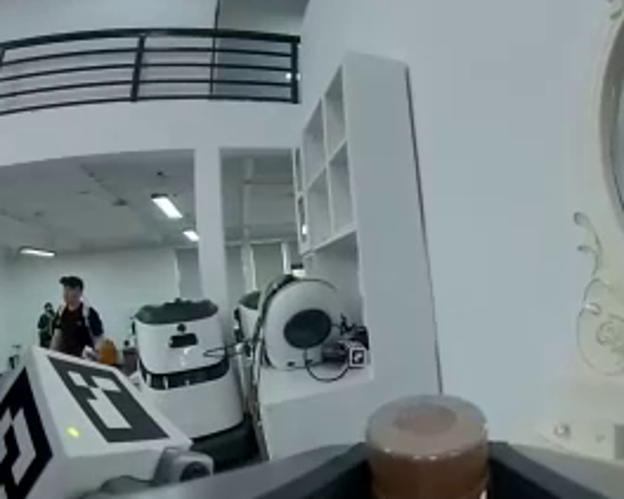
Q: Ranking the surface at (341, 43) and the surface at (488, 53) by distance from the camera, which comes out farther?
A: The surface at (341, 43)
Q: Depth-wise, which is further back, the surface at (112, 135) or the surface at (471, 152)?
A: The surface at (112, 135)
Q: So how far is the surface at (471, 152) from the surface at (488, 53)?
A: About 0.26m
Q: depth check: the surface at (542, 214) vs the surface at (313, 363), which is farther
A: The surface at (313, 363)
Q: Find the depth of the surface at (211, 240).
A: About 3.09m
